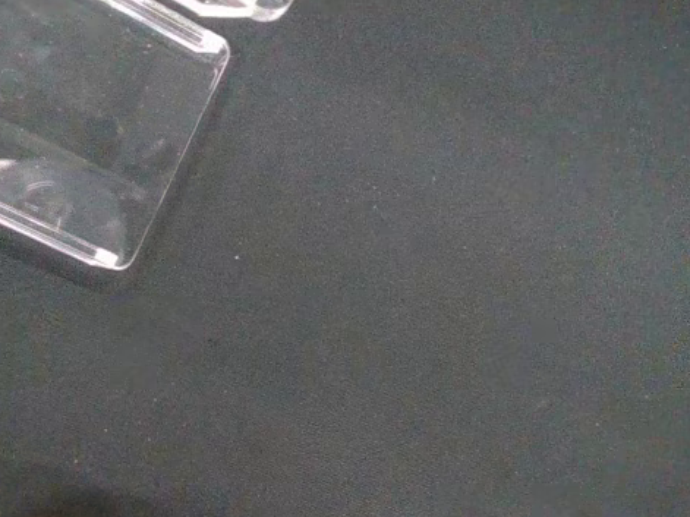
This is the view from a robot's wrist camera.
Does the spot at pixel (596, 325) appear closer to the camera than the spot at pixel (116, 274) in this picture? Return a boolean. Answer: false
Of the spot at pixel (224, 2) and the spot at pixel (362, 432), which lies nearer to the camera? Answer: spot at pixel (224, 2)
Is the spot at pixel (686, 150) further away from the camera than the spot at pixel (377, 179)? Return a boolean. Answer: true
